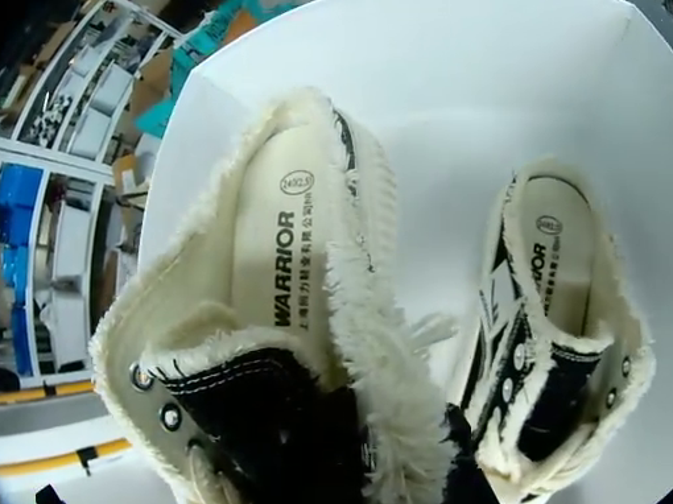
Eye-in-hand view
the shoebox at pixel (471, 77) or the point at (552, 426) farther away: The shoebox at pixel (471, 77).
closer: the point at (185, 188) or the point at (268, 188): The point at (268, 188).
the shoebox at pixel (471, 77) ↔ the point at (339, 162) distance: 146 millimetres.
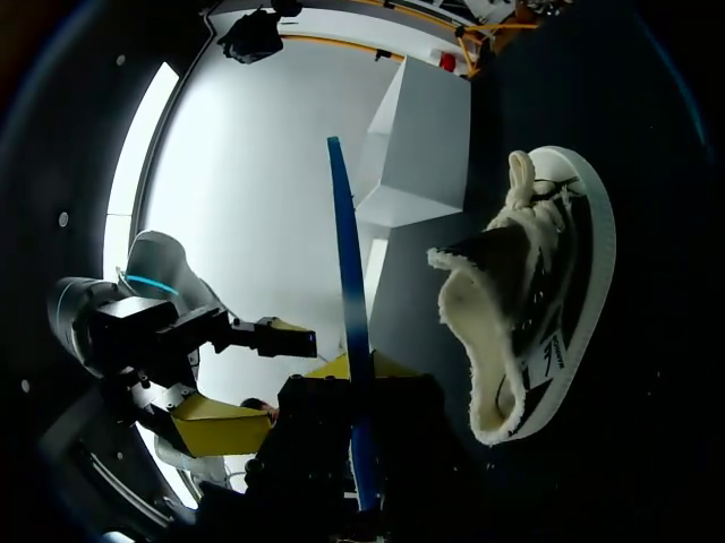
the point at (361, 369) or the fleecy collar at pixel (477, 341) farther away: The fleecy collar at pixel (477, 341).
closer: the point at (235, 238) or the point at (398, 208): The point at (398, 208).
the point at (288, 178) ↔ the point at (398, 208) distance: 1246 millimetres.
